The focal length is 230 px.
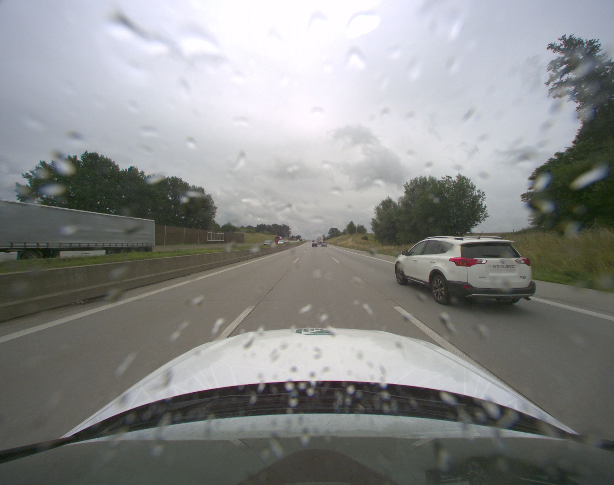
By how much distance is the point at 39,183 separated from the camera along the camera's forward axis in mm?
31830

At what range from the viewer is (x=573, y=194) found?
24.9 metres

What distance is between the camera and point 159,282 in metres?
9.40

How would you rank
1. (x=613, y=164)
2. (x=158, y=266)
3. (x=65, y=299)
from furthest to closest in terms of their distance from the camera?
(x=613, y=164), (x=158, y=266), (x=65, y=299)

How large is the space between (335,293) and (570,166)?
3282 cm

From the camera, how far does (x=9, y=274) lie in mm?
4936

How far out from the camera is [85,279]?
660cm

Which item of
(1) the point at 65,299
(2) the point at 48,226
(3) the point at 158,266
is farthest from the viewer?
(2) the point at 48,226

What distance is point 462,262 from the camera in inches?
190

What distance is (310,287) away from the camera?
7824mm

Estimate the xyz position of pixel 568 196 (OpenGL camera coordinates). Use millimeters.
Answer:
(27075, 4606, -24227)

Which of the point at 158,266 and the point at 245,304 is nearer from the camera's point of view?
the point at 245,304

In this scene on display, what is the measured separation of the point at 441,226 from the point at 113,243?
38254 millimetres

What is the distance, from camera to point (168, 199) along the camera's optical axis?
54.1 m

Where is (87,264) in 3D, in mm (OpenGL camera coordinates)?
(-6787, -693, -6958)

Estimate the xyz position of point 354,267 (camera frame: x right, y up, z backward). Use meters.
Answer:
(2.68, -1.59, -14.10)

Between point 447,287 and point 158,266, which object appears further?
point 158,266

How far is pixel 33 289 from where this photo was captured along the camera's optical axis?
5.35 metres

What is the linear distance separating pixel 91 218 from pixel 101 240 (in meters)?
1.98

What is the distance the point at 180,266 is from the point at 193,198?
2205 inches

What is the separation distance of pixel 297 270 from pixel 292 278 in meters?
2.84

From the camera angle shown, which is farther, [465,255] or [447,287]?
[447,287]

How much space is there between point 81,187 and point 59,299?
41296 mm
